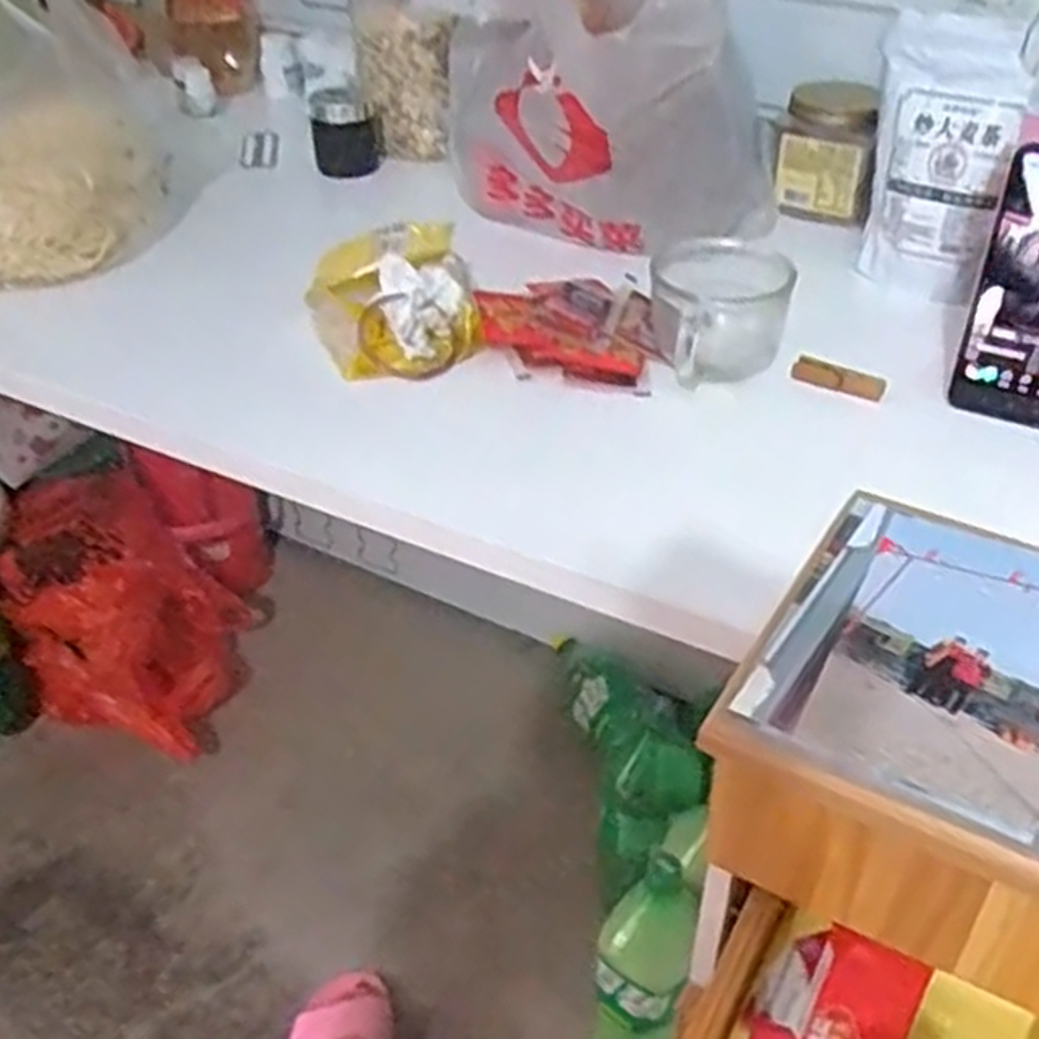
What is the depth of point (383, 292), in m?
0.716
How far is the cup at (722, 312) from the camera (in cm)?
69.9
